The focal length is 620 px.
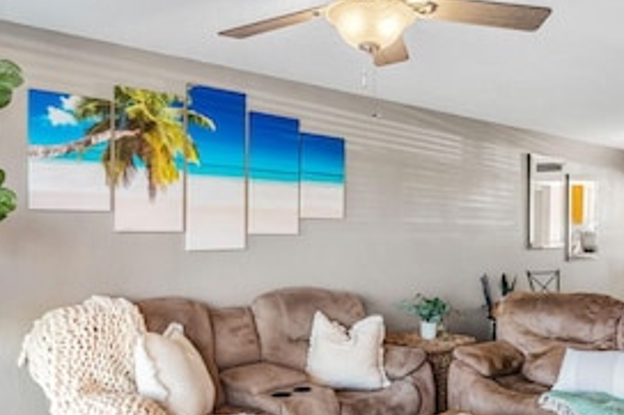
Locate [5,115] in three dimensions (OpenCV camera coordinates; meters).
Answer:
(-1.46, -0.42, 3.17)

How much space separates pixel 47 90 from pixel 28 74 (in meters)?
0.10

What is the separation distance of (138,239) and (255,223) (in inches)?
29.8

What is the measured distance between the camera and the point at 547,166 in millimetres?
6255

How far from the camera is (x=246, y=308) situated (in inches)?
150

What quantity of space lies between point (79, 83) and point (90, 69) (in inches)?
4.1

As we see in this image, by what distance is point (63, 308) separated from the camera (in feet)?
10.1

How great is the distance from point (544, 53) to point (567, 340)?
1716mm

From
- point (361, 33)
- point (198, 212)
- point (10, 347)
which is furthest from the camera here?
point (198, 212)

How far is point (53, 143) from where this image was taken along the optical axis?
3.27 meters

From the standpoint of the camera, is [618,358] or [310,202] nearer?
[618,358]

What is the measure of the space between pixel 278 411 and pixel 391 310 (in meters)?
1.93

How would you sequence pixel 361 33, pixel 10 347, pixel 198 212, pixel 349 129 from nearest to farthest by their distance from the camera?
pixel 361 33, pixel 10 347, pixel 198 212, pixel 349 129

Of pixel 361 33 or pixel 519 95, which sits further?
pixel 519 95

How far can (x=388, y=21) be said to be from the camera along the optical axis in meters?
2.15

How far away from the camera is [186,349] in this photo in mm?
3019

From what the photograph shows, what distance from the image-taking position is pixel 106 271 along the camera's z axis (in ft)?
11.1

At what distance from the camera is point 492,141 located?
5.68 meters

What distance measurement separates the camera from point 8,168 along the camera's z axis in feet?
10.4

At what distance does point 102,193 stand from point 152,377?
1.10m

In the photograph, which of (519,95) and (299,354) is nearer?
(299,354)

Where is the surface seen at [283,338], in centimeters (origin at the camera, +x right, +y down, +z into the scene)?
(-16, 82, 377)

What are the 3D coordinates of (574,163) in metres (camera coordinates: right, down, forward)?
(2.92, -0.46, 6.65)
